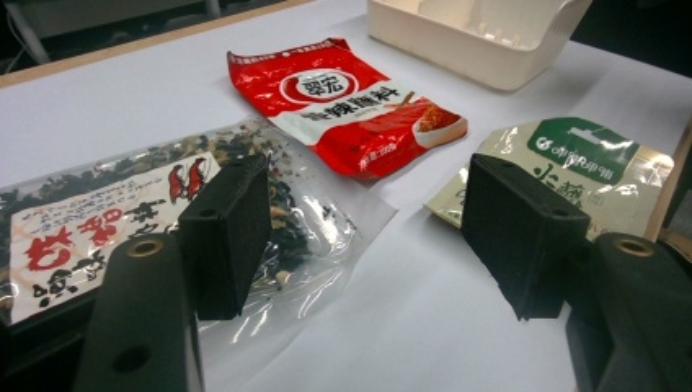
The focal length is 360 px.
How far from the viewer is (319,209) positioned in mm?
232

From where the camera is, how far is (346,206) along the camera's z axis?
9.80 inches

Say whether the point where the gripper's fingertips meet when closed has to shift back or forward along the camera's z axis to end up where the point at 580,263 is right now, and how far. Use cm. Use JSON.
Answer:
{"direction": "back", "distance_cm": 3.5}

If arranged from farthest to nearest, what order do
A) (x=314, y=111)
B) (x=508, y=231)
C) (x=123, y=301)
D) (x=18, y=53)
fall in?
(x=18, y=53)
(x=314, y=111)
(x=508, y=231)
(x=123, y=301)

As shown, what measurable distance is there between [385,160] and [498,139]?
10.7 centimetres

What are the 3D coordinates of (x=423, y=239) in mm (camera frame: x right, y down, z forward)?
(52, 29, 239)

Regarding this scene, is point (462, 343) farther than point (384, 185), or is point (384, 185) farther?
point (384, 185)

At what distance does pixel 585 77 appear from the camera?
1.393 ft

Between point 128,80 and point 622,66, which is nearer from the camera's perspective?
point 128,80

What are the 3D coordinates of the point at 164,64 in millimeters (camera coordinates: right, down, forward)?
(-202, -146, 390)

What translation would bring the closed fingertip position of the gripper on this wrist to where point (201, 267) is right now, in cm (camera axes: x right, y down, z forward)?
(-3.5, 2.0, -3.2)

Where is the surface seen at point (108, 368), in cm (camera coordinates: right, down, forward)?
(-3.3, 2.4, 4.8)

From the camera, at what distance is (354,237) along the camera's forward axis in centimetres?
23.6

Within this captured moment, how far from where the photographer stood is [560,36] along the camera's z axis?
0.379 metres

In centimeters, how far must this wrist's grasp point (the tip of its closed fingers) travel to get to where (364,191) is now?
15.5

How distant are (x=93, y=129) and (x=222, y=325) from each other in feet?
0.762

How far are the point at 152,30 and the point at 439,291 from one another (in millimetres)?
2064

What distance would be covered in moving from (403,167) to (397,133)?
0.094 feet

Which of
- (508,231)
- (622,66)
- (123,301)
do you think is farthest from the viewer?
(622,66)

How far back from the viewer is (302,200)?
23.6 centimetres

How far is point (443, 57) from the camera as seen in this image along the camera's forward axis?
405 mm

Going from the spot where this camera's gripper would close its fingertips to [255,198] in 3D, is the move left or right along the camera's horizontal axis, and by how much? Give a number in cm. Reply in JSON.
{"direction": "left", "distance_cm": 2.9}

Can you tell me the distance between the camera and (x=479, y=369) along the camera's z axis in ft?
0.597

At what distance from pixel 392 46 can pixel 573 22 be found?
20.1 cm

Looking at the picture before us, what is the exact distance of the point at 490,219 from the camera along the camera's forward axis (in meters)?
0.093

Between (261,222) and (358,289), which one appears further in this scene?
(358,289)

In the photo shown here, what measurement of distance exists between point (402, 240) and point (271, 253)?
88 millimetres
